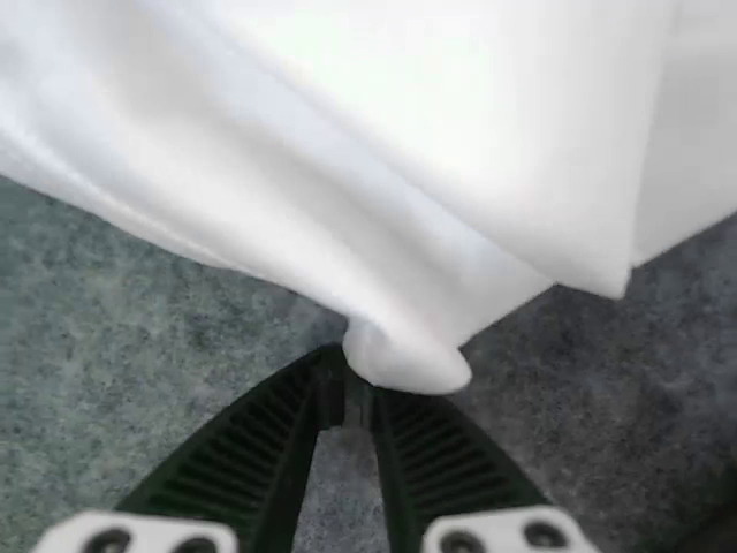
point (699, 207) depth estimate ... 11.3 cm
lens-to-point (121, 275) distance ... 11.1 cm
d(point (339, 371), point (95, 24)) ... 8.2 cm
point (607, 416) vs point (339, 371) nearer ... point (339, 371)
